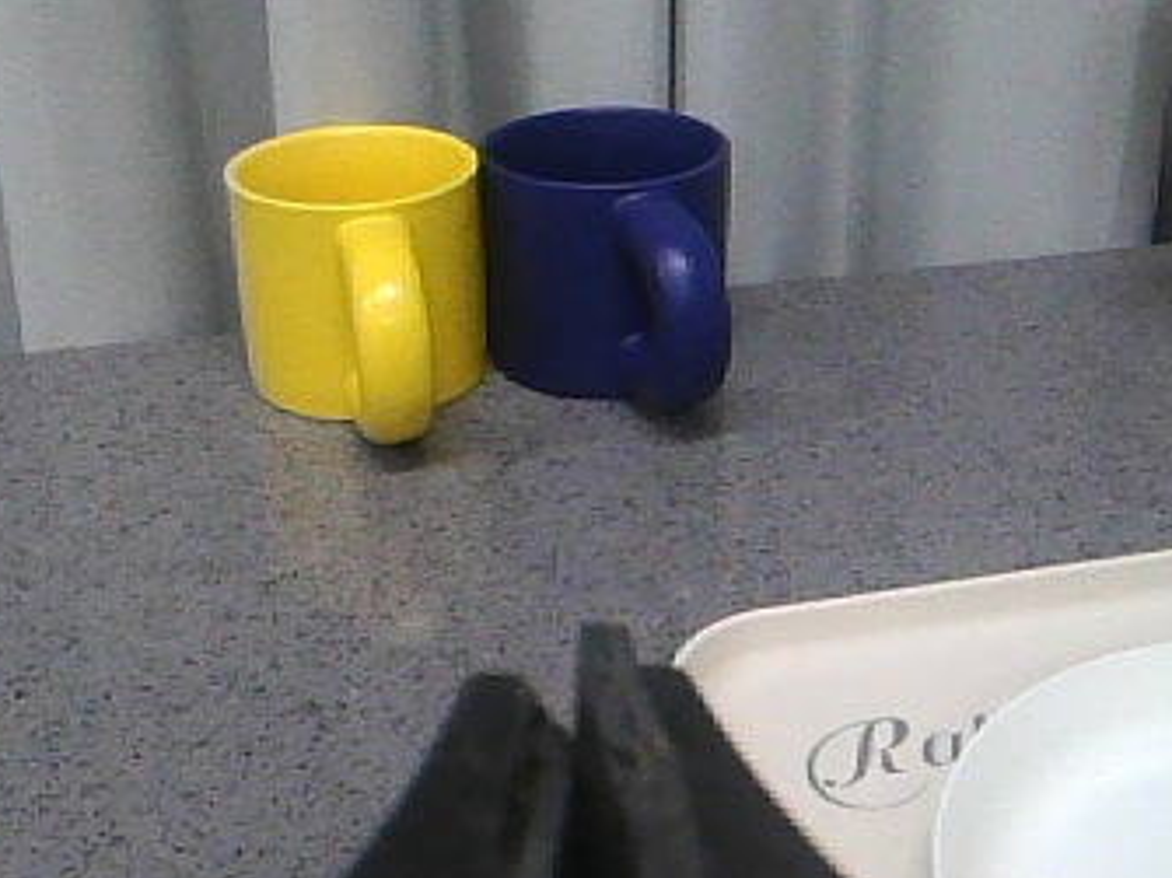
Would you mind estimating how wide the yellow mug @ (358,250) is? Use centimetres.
8.5
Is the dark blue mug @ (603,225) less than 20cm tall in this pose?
yes
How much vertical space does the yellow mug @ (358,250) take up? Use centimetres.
7.9
